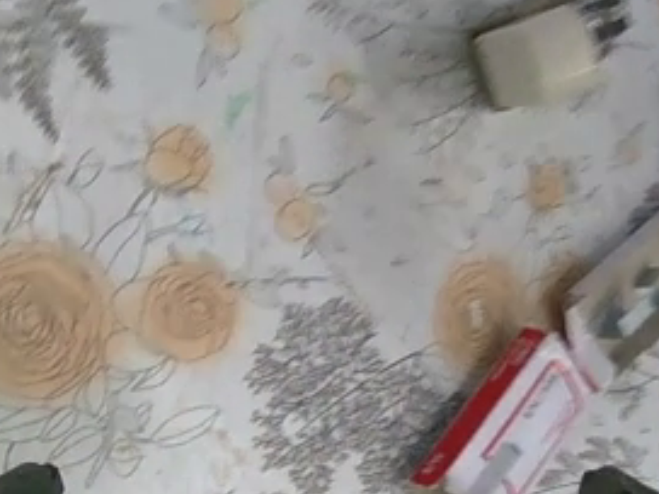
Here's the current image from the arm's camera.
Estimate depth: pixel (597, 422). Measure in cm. 34.1 cm
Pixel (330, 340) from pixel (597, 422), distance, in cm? 12.3 cm
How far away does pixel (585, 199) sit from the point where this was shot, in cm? 34.2 cm
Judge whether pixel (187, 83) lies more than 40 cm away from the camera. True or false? false
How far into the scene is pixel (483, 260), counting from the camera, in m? 0.313 m
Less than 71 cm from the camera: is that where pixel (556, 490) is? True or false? true
